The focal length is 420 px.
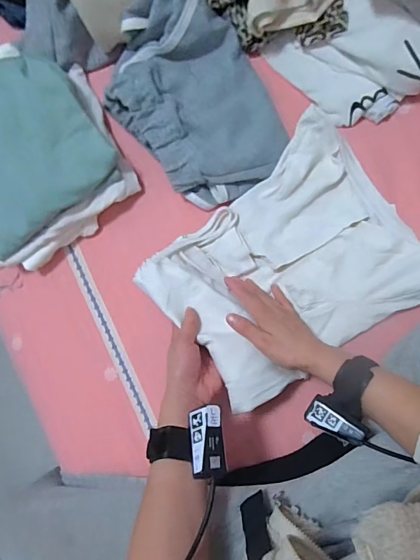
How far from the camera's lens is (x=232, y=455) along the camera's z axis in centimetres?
51.6

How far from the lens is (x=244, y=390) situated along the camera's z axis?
1.540ft

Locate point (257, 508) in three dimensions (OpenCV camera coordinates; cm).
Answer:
(5.3, 25.0, 41.0)

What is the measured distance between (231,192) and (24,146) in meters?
0.261

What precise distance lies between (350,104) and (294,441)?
1.494 ft

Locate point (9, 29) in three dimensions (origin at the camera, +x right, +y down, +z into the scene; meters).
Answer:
(-0.278, -0.349, 0.740)

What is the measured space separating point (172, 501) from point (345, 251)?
369 millimetres

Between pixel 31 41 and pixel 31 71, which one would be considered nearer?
pixel 31 71

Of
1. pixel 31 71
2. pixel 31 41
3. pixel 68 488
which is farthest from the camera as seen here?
pixel 31 41

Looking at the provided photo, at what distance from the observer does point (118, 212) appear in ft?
2.089

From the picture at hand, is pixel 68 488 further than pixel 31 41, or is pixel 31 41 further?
pixel 31 41

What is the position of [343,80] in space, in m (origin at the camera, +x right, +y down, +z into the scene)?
(0.183, -0.251, 0.574)

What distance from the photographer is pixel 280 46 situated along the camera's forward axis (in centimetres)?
61.5

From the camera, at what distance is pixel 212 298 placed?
530 mm

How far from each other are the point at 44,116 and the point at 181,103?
0.555ft

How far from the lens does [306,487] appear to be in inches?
16.75

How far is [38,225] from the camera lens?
58.2cm

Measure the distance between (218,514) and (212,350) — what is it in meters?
0.186

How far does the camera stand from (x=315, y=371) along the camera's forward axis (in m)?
0.437

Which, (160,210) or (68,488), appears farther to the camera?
(160,210)

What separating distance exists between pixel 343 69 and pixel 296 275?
0.271 metres

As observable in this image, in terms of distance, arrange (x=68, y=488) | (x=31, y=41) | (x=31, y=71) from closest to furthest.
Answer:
(x=68, y=488) < (x=31, y=71) < (x=31, y=41)

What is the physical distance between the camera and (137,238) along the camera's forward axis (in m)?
0.622
